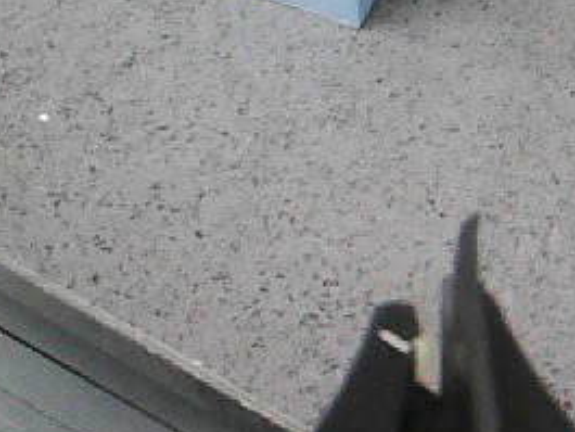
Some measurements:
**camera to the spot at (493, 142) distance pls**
369 mm.

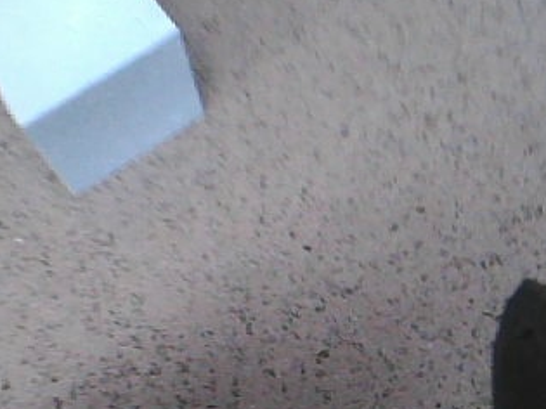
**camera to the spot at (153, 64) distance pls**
275 mm.

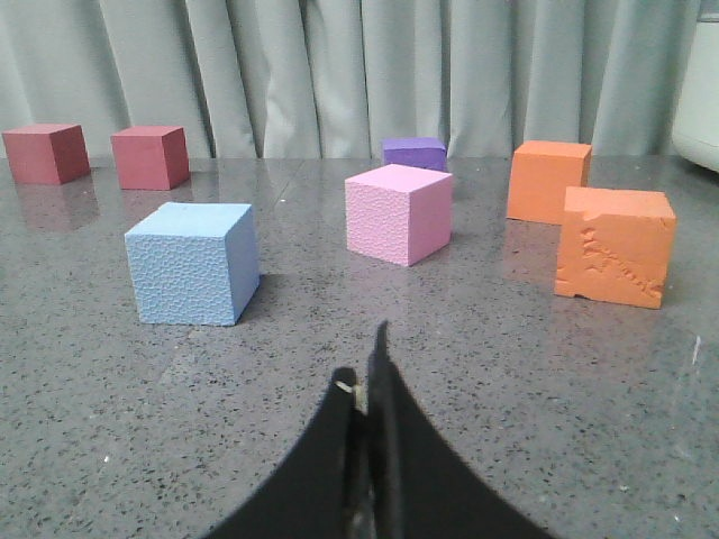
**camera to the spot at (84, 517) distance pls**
210 mm.

